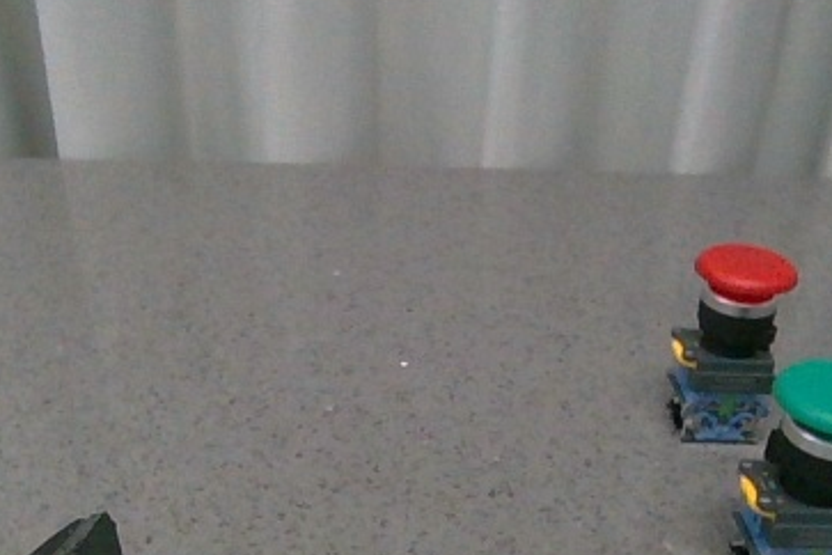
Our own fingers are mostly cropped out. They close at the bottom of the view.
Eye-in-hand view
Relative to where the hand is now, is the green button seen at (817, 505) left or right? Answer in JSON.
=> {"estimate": "right"}
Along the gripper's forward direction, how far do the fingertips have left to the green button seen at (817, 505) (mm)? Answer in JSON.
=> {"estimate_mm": 144}
